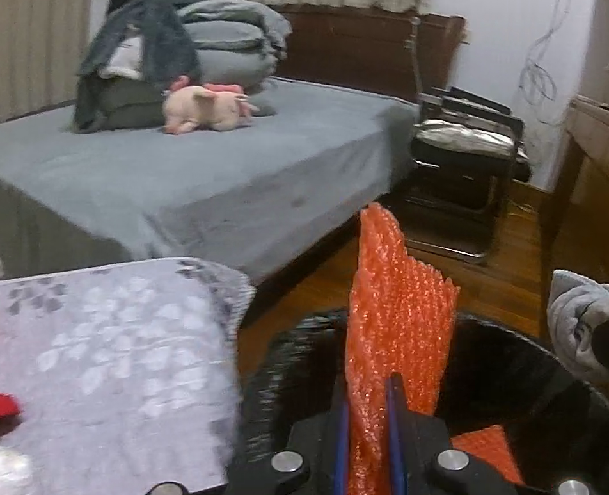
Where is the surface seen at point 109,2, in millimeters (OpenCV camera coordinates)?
(-1474, -1770, 2172)

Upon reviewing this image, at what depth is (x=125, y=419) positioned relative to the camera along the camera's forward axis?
0.267 metres

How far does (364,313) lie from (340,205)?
4.077 ft

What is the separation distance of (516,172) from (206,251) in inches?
45.64

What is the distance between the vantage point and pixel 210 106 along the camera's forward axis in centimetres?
119.6

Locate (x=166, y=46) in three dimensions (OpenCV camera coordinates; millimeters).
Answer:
(-527, -733, 1237)

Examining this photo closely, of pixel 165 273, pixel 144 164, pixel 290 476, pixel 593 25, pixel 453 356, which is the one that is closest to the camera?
pixel 290 476

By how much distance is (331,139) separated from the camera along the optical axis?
127.1cm

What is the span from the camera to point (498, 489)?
0.057 metres

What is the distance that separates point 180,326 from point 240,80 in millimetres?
1220

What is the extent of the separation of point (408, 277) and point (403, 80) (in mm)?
2324

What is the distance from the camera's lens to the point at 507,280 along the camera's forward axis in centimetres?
141.3

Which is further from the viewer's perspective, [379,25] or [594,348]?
[379,25]

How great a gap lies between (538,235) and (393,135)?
3.204 ft

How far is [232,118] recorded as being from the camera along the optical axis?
1.225 metres

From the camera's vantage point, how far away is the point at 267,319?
3.753ft

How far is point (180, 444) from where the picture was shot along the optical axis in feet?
0.824

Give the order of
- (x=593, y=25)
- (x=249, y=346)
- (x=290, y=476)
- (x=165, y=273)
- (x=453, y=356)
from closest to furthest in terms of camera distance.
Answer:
(x=290, y=476) < (x=453, y=356) < (x=165, y=273) < (x=249, y=346) < (x=593, y=25)

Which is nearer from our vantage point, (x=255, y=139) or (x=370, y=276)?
(x=370, y=276)

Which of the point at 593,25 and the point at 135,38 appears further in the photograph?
the point at 593,25

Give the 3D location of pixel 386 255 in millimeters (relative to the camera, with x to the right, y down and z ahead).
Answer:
(28, 3, 134)

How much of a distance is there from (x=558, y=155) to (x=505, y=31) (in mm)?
804

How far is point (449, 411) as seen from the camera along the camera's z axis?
38.1cm
